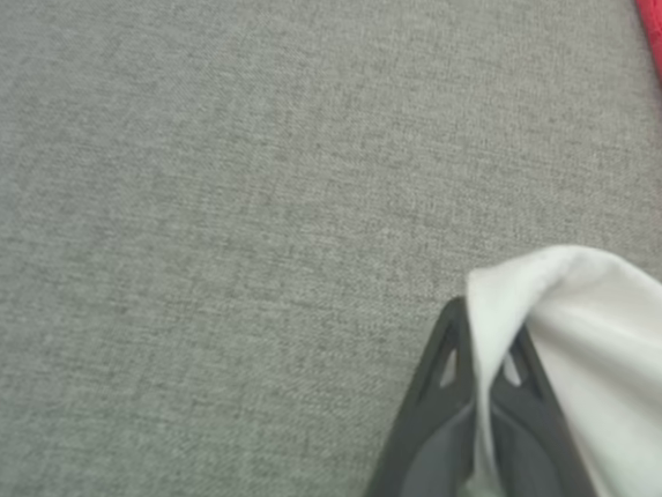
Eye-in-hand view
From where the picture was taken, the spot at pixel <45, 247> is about 5 in away.
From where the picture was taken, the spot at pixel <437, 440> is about 3 in away.
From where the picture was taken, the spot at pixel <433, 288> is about 5 in away.
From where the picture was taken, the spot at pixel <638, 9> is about 8 in away.
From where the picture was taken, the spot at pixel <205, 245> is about 5 in away.
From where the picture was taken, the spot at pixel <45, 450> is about 4 in away.
